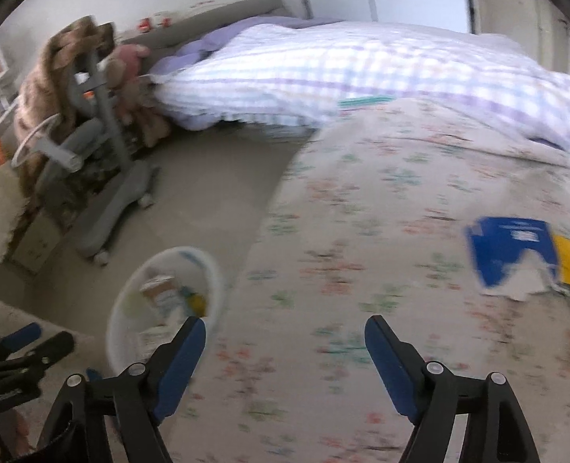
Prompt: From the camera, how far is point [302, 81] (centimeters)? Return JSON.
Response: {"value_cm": 46.6}

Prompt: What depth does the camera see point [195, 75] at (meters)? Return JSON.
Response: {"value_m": 0.771}

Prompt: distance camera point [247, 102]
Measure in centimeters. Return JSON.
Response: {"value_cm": 61.5}

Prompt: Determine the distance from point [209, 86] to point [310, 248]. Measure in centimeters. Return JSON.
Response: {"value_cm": 76.4}

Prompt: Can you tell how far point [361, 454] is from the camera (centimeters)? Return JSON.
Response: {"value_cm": 10.5}

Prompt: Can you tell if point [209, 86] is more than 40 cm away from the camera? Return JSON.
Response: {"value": true}

